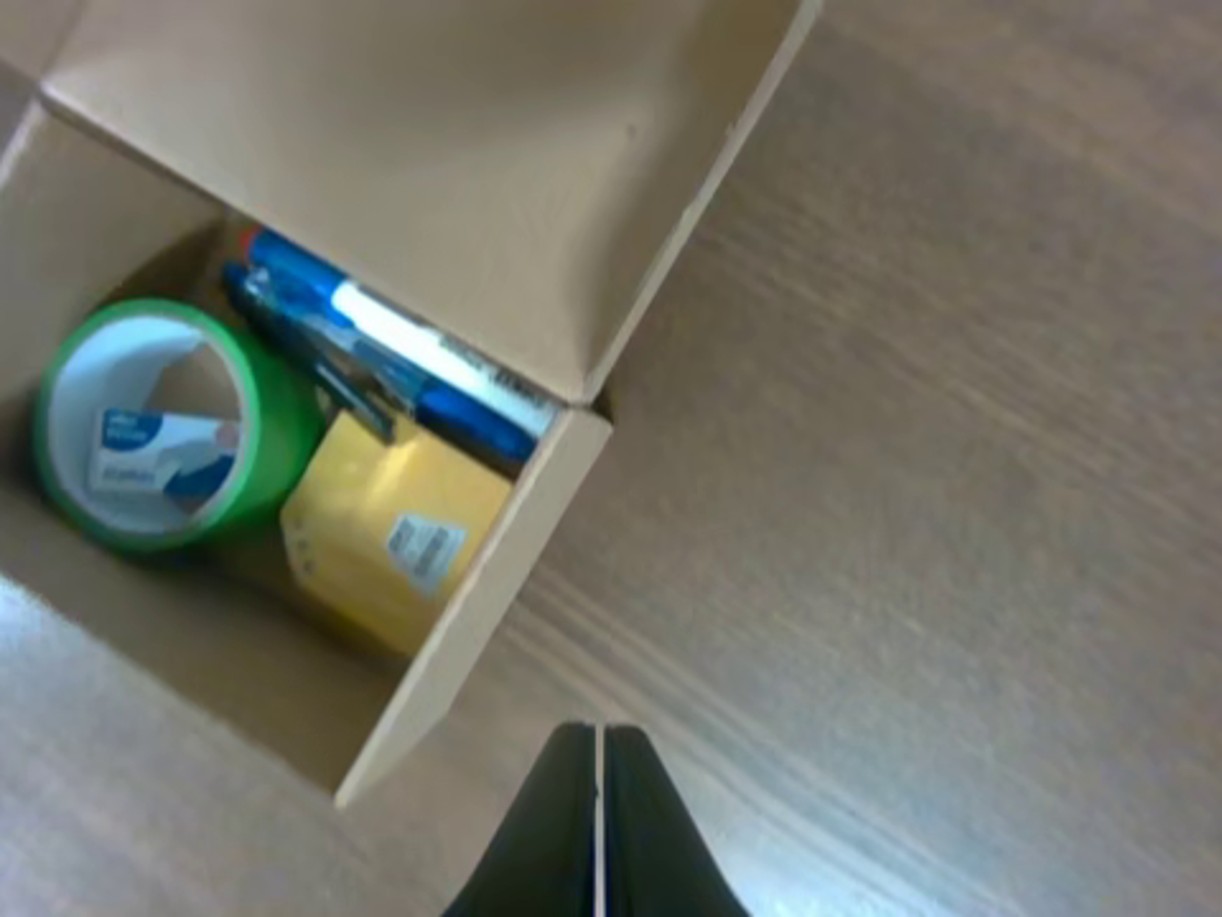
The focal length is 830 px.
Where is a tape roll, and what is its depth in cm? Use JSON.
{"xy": [138, 334], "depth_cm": 31.2}
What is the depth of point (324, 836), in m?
0.342
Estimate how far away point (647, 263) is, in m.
0.226
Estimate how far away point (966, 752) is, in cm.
30.9
